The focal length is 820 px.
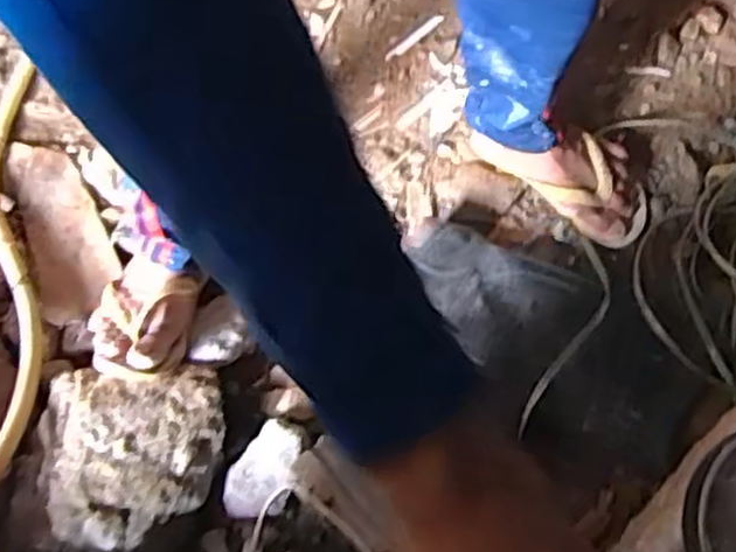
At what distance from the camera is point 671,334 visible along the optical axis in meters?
0.912

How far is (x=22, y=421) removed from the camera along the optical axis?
0.911 m

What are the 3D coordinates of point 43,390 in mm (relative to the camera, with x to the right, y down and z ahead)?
(-370, 132, 948)

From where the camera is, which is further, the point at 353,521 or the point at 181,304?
the point at 181,304

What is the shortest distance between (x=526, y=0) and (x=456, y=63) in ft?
1.259

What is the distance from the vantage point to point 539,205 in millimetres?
1010

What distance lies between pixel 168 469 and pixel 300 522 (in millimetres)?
163

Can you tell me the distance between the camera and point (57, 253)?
1064 mm

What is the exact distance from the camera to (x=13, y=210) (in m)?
1.088

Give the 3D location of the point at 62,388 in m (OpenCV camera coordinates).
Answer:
(-0.336, 0.124, 0.912)

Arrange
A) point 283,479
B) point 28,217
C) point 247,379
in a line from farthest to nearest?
point 28,217, point 247,379, point 283,479

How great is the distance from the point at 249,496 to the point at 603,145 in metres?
0.582

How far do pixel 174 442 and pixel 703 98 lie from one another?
77.6cm

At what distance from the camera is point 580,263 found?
96.3 cm

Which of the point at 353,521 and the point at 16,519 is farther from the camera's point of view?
the point at 16,519

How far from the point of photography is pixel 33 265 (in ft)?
3.425

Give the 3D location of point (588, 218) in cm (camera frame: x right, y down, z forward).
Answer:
(26.2, -6.8, 96.4)

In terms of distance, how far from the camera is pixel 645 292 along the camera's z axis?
93.9 centimetres

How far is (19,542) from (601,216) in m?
0.751

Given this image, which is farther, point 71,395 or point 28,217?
point 28,217

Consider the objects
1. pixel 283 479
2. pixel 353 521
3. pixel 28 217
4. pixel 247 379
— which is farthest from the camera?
pixel 28 217

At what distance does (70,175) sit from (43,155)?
47 millimetres

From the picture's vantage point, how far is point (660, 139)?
102.6cm
